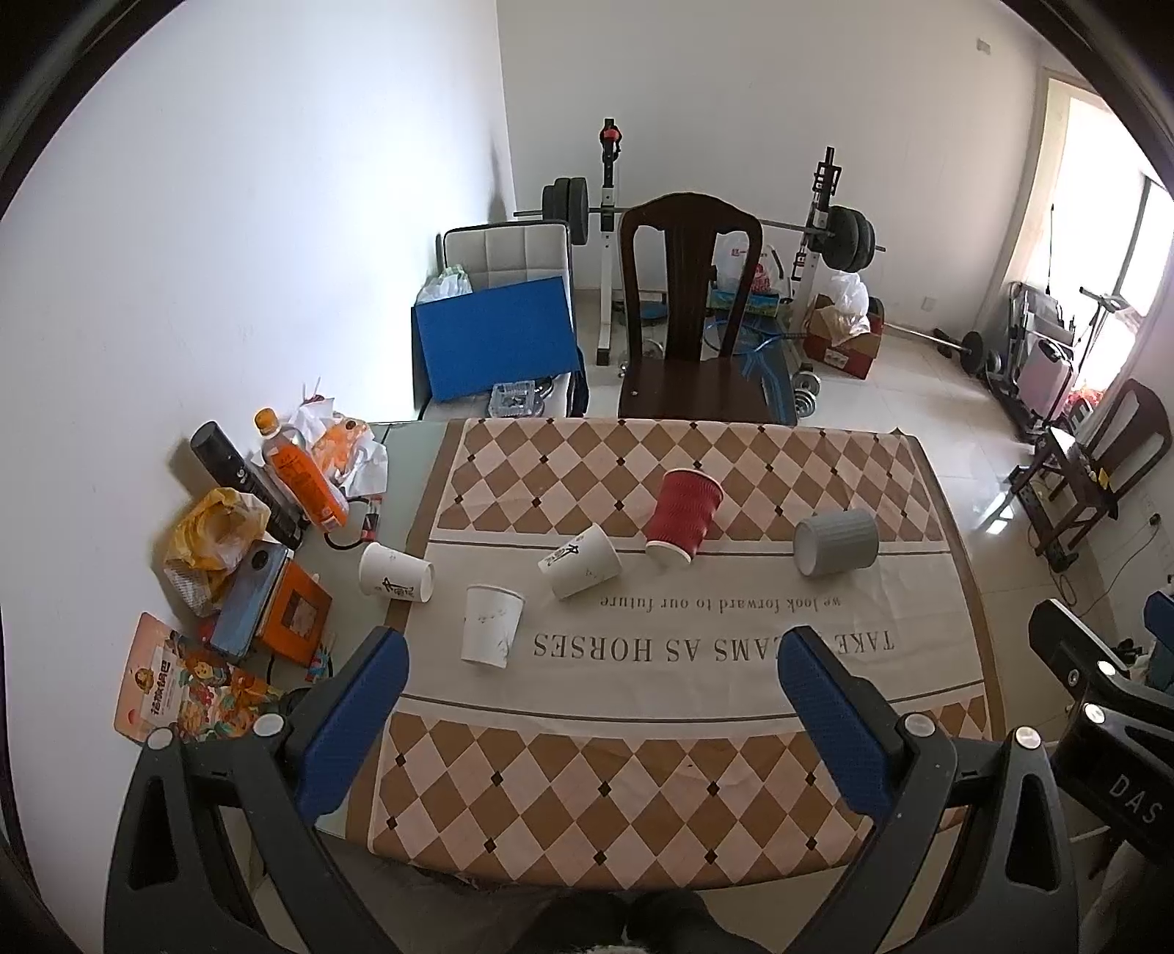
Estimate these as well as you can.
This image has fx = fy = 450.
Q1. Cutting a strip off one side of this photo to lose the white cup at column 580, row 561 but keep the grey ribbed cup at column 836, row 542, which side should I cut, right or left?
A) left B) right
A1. A)

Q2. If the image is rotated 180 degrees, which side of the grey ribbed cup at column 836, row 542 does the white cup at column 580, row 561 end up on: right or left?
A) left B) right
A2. B)

